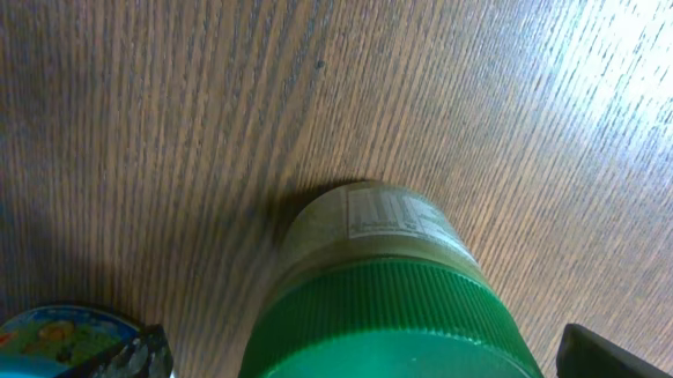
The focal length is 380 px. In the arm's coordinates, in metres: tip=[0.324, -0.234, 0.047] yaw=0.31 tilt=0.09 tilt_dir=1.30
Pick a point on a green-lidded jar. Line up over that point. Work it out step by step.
Green-lidded jar: at (386, 339)
Where the gripper would land: (360, 246)
Gap right in the picture ≈ 0.002 m
Gap up in the picture ≈ 0.026 m (measured parallel to the ground, though from here the point appears below the landing spot)
Picture right, in the arm's axes = (cos(yaw), sin(yaw)) = (cos(0.31), sin(0.31)) = (0.952, 0.305)
Picture up, in the arm's axes = (-sin(yaw), cos(yaw)) = (-0.305, 0.952)
Move = gap right · picture right + gap up · picture up = 0.002 · (0.952, 0.305) + 0.026 · (-0.305, 0.952) = (-0.006, 0.025) m
Goal = tip + move = (0.324, -0.234) + (-0.006, 0.025) = (0.318, -0.209) m
Distance to move = √((-0.006)² + 0.025²) = 0.026 m
Lined up before the move (within 0.02 m)? 0.026 ≥ 0.02, so no
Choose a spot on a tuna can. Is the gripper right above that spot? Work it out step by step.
Tuna can: at (58, 334)
Where the gripper would land: (360, 246)
Gap right in the picture ≈ -0.110 m
Gap up in the picture ≈ -0.025 m
Picture right, in the arm's axes = (cos(yaw), sin(yaw)) = (cos(0.31), sin(0.31)) = (0.952, 0.305)
Picture up, in the arm's axes = (-sin(yaw), cos(yaw)) = (-0.305, 0.952)
Move = gap right · picture right + gap up · picture up = -0.110 · (0.952, 0.305) + (-0.025) · (-0.305, 0.952) = (-0.097, -0.057) m
Goal = tip + move = (0.324, -0.234) + (-0.097, -0.057) = (0.227, -0.291) m
Distance to move = √((-0.097)² + (-0.057)²) = 0.113 m
Lined up (within 0.02 m)? 0.113 ≥ 0.02, so no
